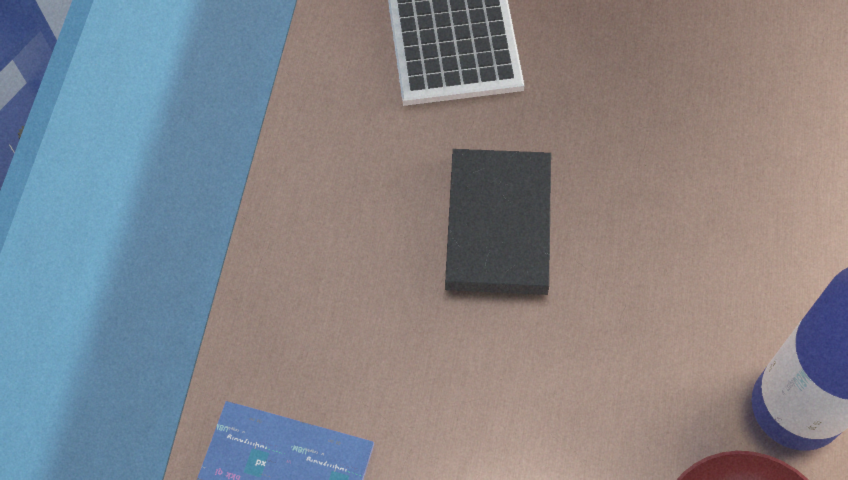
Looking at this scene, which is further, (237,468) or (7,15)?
(7,15)

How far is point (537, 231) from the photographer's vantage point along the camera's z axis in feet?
3.777

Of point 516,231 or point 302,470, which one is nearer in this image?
point 302,470

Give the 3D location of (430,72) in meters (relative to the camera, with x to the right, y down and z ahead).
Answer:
(0.007, -0.178, 1.240)

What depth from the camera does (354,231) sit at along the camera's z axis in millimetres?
1181

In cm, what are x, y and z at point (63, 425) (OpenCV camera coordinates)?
(-36.6, 18.8, 118.1)

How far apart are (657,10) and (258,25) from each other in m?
0.635

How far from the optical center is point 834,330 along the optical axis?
0.874 m

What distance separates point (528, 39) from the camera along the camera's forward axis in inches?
50.16

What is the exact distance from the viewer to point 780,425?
104.6 centimetres

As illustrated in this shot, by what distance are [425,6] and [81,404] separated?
0.562 m

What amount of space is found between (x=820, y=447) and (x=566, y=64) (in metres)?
0.474

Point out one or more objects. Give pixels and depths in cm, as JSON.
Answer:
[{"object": "box", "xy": [499, 222], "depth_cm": 115.6}]

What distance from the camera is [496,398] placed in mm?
1103

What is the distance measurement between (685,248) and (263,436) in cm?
45.3

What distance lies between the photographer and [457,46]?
1.253 meters

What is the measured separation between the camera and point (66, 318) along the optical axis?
45.11 inches

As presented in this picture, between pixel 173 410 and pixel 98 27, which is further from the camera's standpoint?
pixel 173 410
